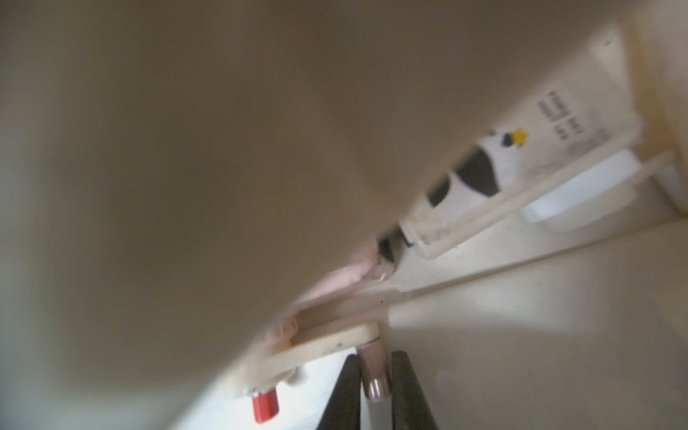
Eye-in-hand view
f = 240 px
How far is the surface at (398, 276) to the surface at (463, 396), in inches? Return JSON.

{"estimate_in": 1.9}

How far is the surface at (423, 324) to the surface at (536, 186), in inches? Return JSON.

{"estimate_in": 2.5}

How far is the surface at (297, 395) to the surface at (583, 170), in inches? Return JSON.

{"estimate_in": 4.9}

What distance separates the surface at (583, 170) from the camera, in inches? Return JSON.

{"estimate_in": 2.9}

What's the distance from my viewpoint to the surface at (463, 396), in inches? Return JSON.

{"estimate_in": 3.6}

Estimate the distance from the camera to the surface at (398, 276). Give it in inches. Return JSON.

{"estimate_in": 4.2}

For this image, determine the depth of the surface at (423, 324). Give it in inches. Return JSON.

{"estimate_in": 3.9}

